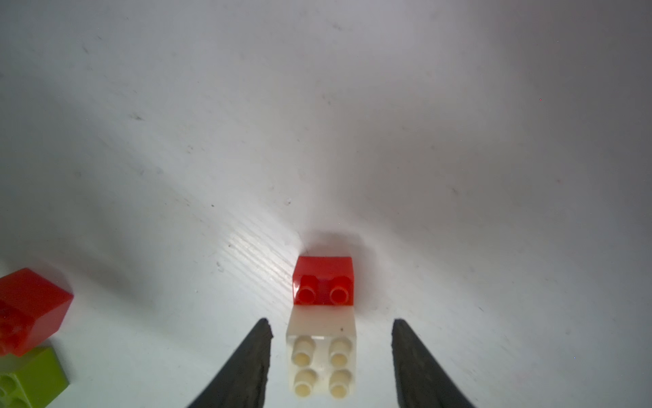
<question>Please work out how wide the red brick @ 323,279 is. In cm, please. Leave out the unit.</question>
<answer>3.1</answer>
<question>I want to know how far the red brick @ 323,279 is from the camera. In cm, please. Leave out the unit.</question>
<answer>11.3</answer>
<question>Find the distance between the red brick @ 323,279 and the white brick @ 321,360. In cm, please. Leave out the unit.</question>
<answer>3.2</answer>
